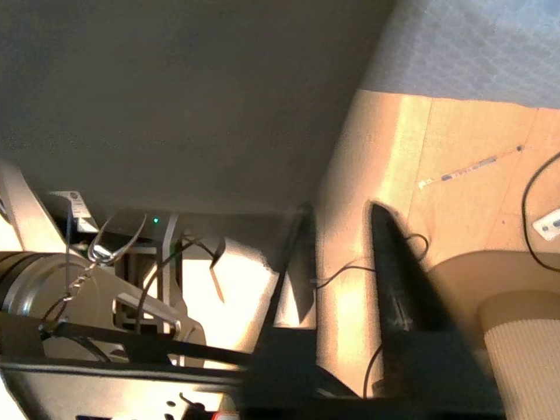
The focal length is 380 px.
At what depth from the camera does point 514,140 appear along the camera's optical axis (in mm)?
680

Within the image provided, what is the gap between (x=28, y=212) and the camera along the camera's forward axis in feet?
2.305

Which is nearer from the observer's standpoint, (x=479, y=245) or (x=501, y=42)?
(x=501, y=42)

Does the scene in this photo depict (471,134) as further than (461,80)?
Yes

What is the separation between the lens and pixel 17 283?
1.169 feet

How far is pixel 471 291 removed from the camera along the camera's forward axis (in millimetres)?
921

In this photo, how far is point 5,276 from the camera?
0.364 metres

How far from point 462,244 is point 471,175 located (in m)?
0.191

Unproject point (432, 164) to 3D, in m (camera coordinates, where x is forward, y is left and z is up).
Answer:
(0.749, -0.314, 0.094)

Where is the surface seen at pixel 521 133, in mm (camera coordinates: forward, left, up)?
(669, -455, 143)

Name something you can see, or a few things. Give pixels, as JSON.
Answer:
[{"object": "hanging garment", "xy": [141, 87]}]

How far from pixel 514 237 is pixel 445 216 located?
170mm

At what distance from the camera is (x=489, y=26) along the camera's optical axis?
0.451 feet

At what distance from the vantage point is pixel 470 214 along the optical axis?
804mm

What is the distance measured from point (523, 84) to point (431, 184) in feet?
2.122

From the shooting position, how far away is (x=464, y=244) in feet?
2.806

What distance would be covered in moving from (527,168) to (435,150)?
0.618ft

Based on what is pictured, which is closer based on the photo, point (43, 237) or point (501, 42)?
point (501, 42)
